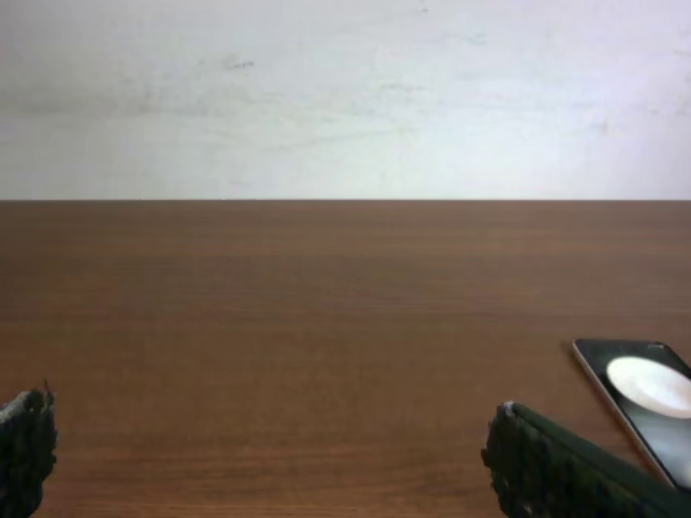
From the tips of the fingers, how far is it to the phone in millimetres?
343 mm
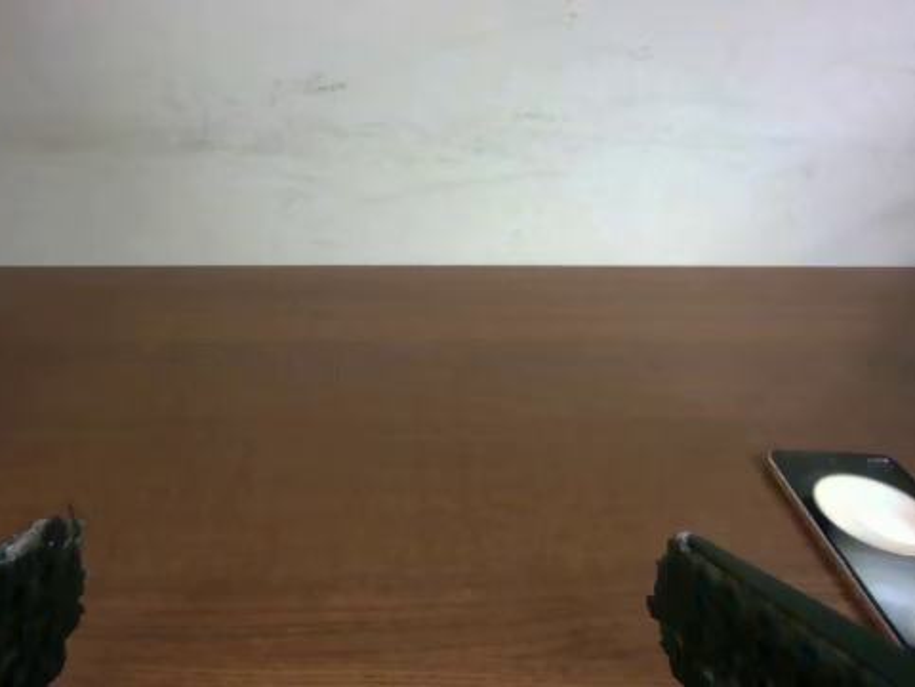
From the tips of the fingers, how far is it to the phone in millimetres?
342 mm
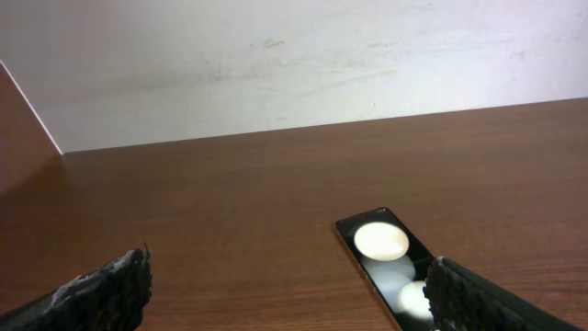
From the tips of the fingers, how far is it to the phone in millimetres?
246 mm
